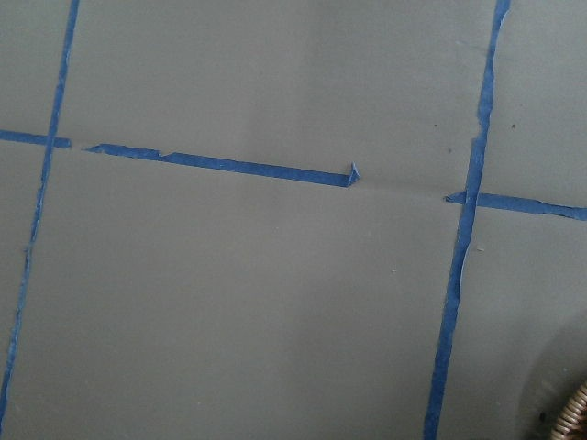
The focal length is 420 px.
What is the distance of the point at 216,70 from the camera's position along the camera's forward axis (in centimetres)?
38.0

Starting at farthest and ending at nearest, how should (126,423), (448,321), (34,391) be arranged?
(34,391)
(126,423)
(448,321)

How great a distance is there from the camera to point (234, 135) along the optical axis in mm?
371

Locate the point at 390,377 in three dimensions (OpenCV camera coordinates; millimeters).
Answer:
(73, 122, 325)

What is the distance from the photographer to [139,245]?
0.389 m

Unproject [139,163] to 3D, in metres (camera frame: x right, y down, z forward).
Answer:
(-0.144, -0.051, 0.394)

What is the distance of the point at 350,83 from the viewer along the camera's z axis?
347 millimetres

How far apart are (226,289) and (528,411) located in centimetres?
24.6

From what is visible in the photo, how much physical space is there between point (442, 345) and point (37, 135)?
0.426 metres

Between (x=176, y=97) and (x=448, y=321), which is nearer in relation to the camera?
(x=448, y=321)

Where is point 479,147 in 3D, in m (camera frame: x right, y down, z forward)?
(0.138, -0.054, 0.318)

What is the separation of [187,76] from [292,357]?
0.264m

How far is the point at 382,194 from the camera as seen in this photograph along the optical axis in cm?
33.5

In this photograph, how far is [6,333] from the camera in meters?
0.422

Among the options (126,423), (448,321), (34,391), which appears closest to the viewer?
(448,321)

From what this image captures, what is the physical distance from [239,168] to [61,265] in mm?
203

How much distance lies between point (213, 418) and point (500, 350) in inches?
9.32

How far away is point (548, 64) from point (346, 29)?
0.510 feet

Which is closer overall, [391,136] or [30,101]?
[391,136]

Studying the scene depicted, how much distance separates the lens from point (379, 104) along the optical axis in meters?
0.340

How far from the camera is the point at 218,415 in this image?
1.179ft

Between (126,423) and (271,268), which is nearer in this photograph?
(271,268)

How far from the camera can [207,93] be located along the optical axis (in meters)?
0.381
